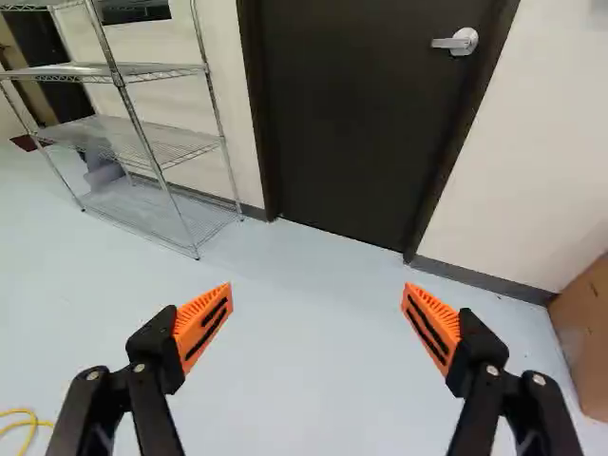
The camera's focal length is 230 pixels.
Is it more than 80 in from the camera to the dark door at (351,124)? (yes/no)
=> no
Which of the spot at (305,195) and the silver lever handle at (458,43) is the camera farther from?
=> spot at (305,195)
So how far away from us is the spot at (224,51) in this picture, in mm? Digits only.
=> 1007
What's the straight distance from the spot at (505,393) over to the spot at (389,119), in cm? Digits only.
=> 111.3
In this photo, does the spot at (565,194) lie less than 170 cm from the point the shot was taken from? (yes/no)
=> yes
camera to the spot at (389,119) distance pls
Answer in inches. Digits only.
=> 39.5
